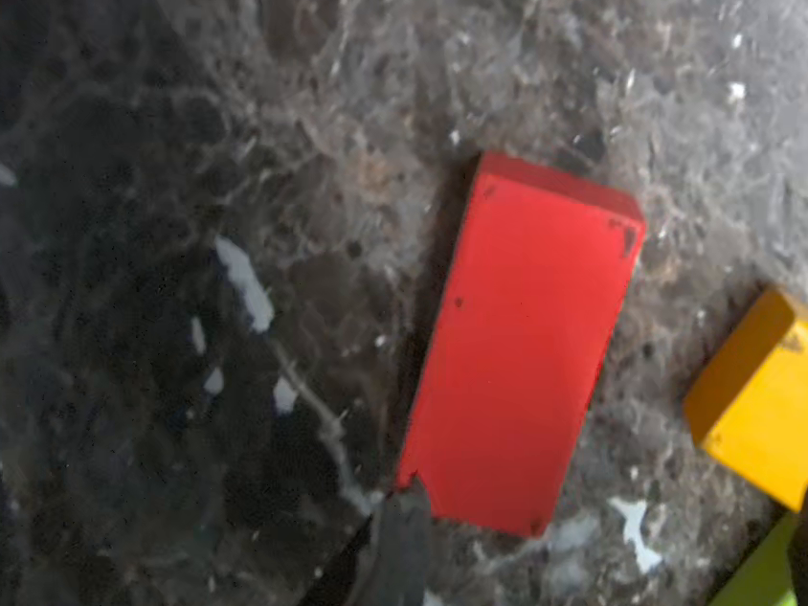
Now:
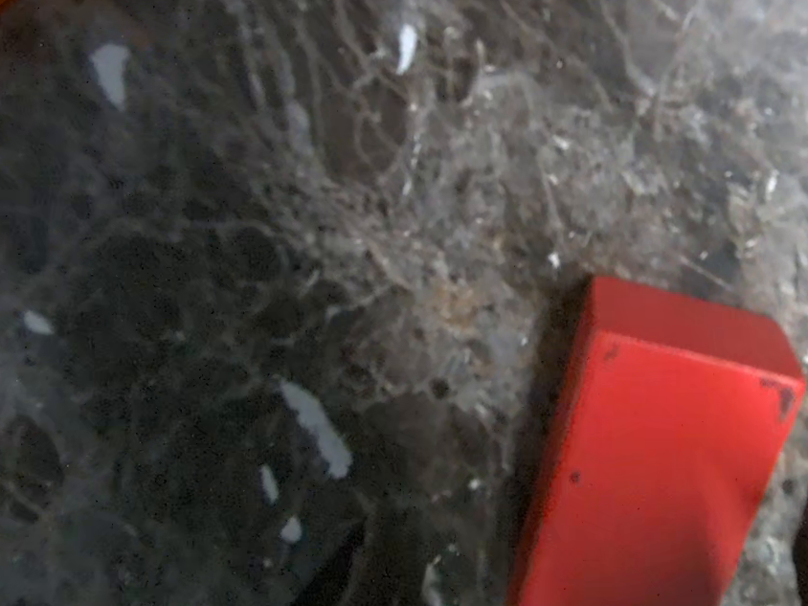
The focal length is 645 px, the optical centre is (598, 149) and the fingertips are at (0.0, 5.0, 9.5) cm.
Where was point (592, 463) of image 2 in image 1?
[473, 291]
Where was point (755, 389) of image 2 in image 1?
[605, 227]
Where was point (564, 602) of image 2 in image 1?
[443, 424]
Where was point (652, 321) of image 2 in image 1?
[526, 173]
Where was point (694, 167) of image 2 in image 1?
[569, 63]
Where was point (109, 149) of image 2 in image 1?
[85, 21]
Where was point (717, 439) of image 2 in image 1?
[574, 273]
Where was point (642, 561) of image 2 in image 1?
[511, 389]
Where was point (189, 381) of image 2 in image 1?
[134, 234]
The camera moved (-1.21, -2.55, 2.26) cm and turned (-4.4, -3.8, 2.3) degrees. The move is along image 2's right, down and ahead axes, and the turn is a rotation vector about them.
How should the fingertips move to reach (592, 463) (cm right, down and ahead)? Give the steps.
Same point in image 1: (473, 291)
Lens distortion: small
Without the rotation = (473, 291) rotated by (4.4, 3.8, -2.3) degrees = (523, 243)
Disparity in y = 243 - 463 = -220 px
Pixels from centre = 243 - 149 = 94 px
Depth = (focal length × move down - pixels from centre × move ahead) / disparity = (645 × (-2.55) - 94 × 2.26) / (-220) = (-1644.75 - 212.44) / (-220) = -1857.19 / (-220) = 8.4 cm
Right of the camera ≈ -0.1 cm
Down from the camera ≈ 3.8 cm
From the fingertips = (right, down, depth) - fingertips = (-0.1, 3.8, 8.4) - (0.0, 5.0, 9.5) = (-0.1, -1.2, -1.1) cm
If I closed now, would that point be between the fingertips? maybe
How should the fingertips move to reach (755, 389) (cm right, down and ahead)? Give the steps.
Same point in image 1: (605, 227)
Lens distortion: small
Without the rotation = (605, 227) rotated by (4.4, 3.8, -2.3) degrees = (650, 176)
Disparity in y = 176 - 389 = -213 px
Pixels from centre = 176 - 149 = 27 px
Depth = (focal length × move down - pixels from centre × move ahead) / disparity = (645 × (-2.55) - 27 × 2.26) / (-213) = (-1644.75 - 61.02) / (-213) = -1705.77 / (-213) = 8.0 cm
Right of the camera ≈ 2.0 cm
Down from the camera ≈ 2.8 cm
From the fingertips = (right, down, depth) - fingertips = (2.0, 2.8, 8.0) - (0.0, 5.0, 9.5) = (2.0, -2.2, -1.5) cm
If I closed now, would that point be between the fingertips? no
